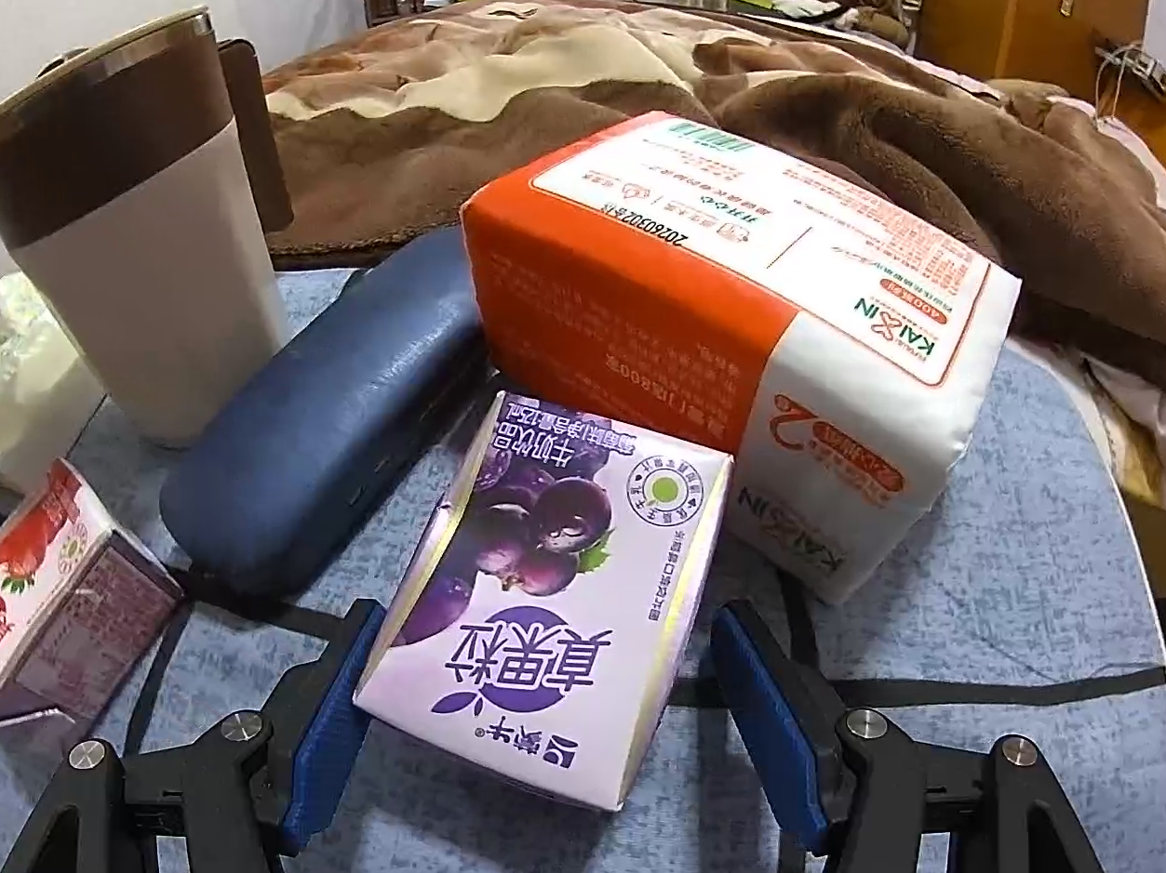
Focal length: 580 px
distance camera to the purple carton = 9.1 cm.
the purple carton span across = 5.0 cm.
